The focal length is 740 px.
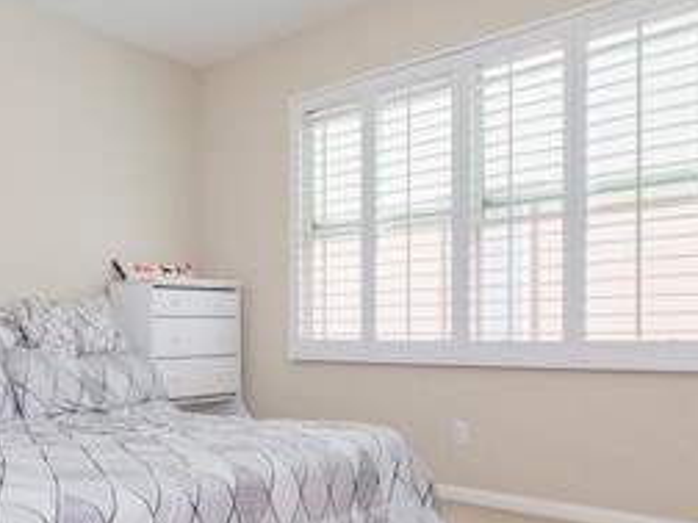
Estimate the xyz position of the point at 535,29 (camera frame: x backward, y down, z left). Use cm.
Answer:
(-367, -99, -75)

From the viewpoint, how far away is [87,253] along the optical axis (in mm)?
3986

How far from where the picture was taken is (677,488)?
10.6ft

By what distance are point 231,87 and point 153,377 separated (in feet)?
7.03

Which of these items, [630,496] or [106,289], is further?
[106,289]

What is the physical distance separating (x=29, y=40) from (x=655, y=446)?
11.5 ft

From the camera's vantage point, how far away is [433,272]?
3.85 m

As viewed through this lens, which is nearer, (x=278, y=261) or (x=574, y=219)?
(x=574, y=219)

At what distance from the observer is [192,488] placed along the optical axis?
1.78 meters

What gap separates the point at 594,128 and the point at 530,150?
0.86 feet

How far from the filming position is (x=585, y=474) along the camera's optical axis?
3.40 m

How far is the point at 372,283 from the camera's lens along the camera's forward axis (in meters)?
4.03

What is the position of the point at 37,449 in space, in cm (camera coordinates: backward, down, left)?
(-207, 58, 95)

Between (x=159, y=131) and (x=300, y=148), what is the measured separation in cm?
91

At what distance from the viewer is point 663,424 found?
3.26 m

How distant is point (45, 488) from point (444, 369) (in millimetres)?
2521

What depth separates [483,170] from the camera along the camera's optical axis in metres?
3.74

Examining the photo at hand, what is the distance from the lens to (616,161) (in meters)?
3.41

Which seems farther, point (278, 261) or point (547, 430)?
point (278, 261)

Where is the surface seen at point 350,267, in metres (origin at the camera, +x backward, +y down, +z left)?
(-4.13, 0.05, 0.03)

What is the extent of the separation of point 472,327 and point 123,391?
167cm
